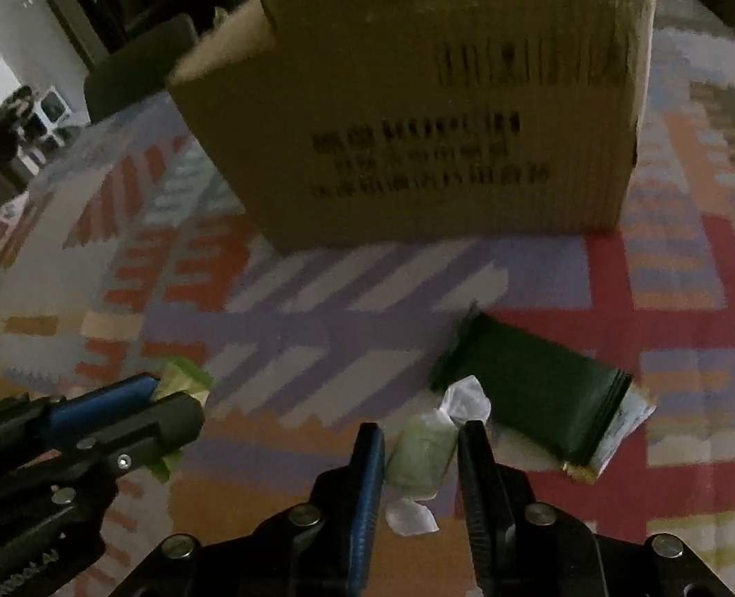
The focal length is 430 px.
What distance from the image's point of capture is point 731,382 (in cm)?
15.6

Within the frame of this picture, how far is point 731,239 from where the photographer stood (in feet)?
0.641

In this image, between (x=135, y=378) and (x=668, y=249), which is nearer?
(x=135, y=378)

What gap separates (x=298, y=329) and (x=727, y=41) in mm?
607

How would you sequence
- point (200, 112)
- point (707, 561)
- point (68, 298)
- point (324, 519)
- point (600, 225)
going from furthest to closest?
point (68, 298) → point (600, 225) → point (200, 112) → point (707, 561) → point (324, 519)

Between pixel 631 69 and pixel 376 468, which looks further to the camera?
pixel 631 69

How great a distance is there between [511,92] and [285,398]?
19.7 cm

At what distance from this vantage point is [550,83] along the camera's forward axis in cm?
15.1

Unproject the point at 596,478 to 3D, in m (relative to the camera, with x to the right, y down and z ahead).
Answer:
(0.102, 0.081, 0.159)

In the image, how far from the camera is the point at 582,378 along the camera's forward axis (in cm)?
17.7

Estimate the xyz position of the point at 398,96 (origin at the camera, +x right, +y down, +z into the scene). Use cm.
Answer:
(1.2, -9.0, 17.4)

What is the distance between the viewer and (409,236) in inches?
10.28

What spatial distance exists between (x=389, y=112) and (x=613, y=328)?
158 mm

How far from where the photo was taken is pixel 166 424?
0.129m

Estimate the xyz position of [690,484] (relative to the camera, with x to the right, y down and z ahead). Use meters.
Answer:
(0.148, 0.086, 0.141)

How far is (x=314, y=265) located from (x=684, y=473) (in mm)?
252

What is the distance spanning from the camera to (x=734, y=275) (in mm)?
184

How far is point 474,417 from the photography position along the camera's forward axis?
120 millimetres

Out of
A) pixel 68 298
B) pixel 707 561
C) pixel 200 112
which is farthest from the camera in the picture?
pixel 68 298

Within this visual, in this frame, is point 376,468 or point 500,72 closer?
point 376,468

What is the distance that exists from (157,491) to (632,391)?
0.282 meters

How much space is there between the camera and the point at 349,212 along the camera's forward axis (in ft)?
0.819

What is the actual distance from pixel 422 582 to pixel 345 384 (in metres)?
0.112
